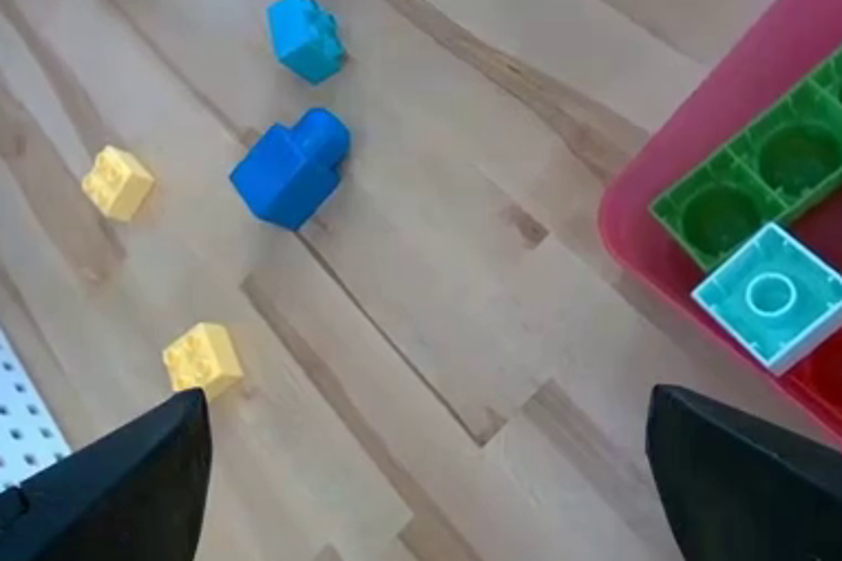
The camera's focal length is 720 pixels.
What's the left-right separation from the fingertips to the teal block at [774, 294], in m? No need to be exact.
0.11 metres to the right.
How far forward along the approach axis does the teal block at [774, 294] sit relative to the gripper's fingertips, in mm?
About 102 millimetres.
